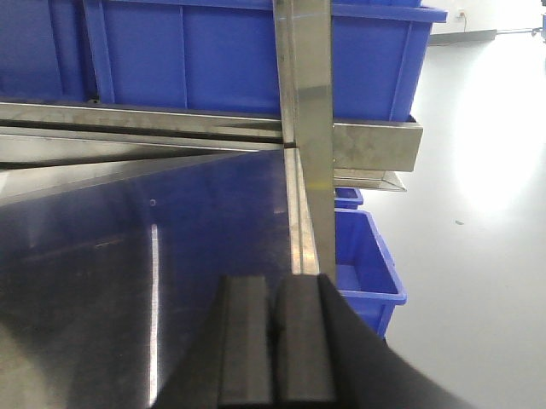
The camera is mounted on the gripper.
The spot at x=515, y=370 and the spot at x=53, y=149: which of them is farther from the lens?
The spot at x=515, y=370.

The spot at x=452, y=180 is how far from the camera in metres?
~2.264 m.

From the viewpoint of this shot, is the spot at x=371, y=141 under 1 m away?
Yes.

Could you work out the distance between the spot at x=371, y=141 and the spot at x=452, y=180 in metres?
~1.869 m.

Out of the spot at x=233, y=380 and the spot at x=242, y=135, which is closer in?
The spot at x=233, y=380.

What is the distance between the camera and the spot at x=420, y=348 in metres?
~1.268 m.

